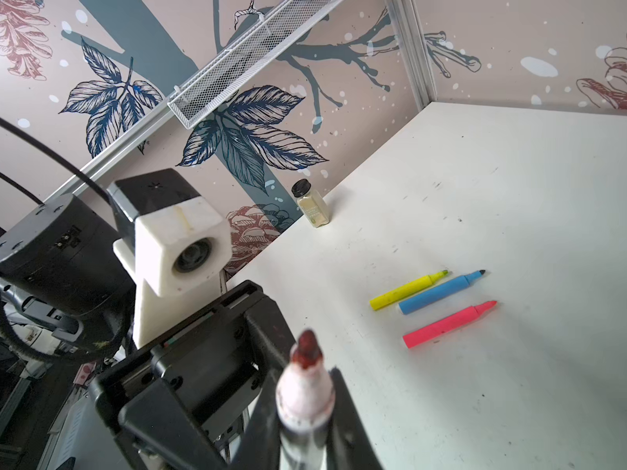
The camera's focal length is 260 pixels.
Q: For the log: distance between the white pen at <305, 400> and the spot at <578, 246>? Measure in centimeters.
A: Close to 41.4 cm.
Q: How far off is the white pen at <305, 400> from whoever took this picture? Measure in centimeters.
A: That's 6.3 cm.
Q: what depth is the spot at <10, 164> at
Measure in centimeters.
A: 47.9 cm.
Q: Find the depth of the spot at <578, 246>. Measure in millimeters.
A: It's roughly 327 mm from the lens.
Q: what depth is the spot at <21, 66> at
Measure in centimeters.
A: That's 43.5 cm.
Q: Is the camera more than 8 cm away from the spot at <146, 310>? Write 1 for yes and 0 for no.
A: 1
